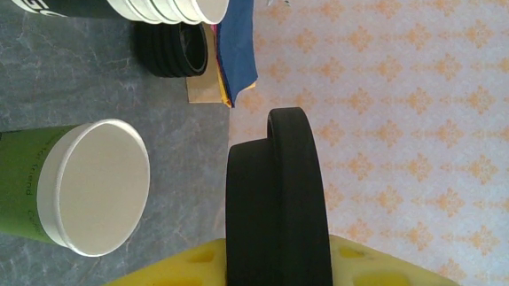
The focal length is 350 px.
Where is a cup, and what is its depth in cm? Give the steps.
Location: (75, 181)
Edge pixels: (74, 126), (74, 251)
Size in pixels = 251 - 126 = 125 px
Real size ~ 7.2 cm
Depth = focal length * real size / size in pixels = 350 * 7.2 / 125 = 20.2 cm
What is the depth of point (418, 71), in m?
0.751
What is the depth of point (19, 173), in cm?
19.5
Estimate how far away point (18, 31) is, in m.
0.278
